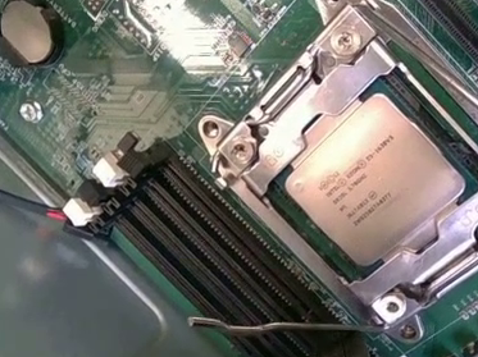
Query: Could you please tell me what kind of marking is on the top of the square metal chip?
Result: It has several lines of small dark printed text.
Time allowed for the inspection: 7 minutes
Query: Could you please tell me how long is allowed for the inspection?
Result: The inspection is allowed 7 minutes.
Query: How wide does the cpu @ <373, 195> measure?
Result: 4.3 cm
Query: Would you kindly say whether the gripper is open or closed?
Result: No gripper is clearly visible.
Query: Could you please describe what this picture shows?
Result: It shows a close-up of a green computer circuit board with a processor in a metal socket, dark memory slots beside it and a round coin-cell battery in the corner.
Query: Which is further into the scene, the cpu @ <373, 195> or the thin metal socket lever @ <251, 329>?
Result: the thin metal socket lever
